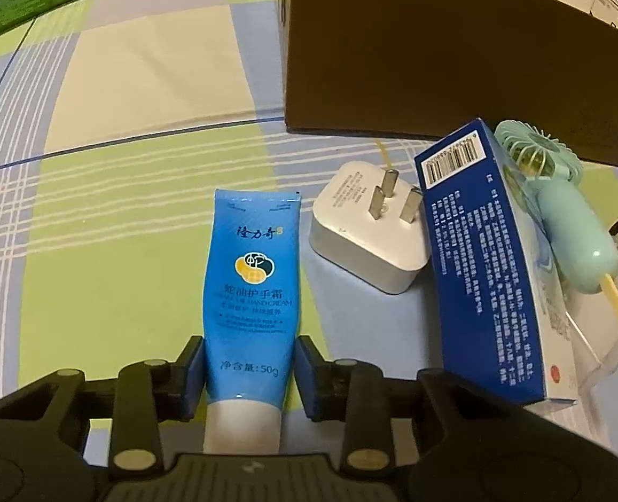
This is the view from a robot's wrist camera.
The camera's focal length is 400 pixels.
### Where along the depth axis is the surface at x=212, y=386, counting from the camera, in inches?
5.4 in

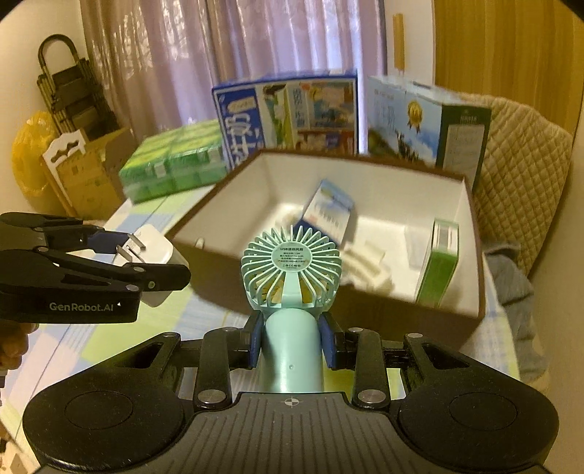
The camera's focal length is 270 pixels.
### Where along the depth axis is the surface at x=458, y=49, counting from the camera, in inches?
15.5 in

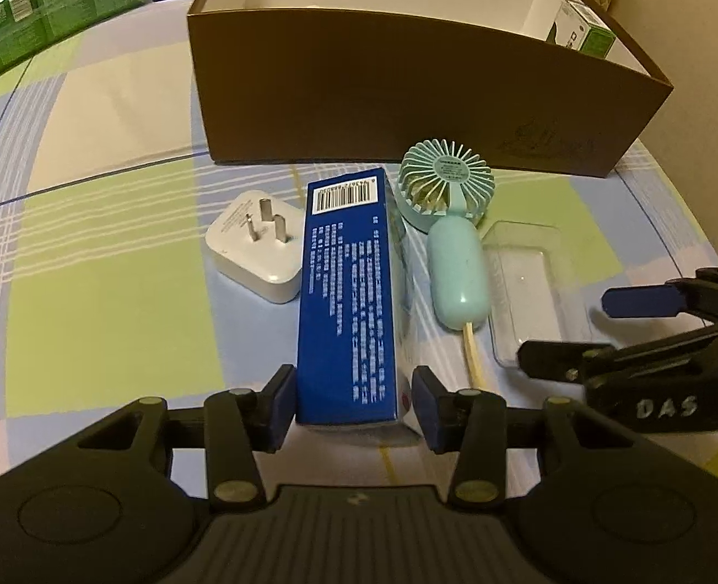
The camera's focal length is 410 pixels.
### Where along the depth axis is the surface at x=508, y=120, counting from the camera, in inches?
10.0 in

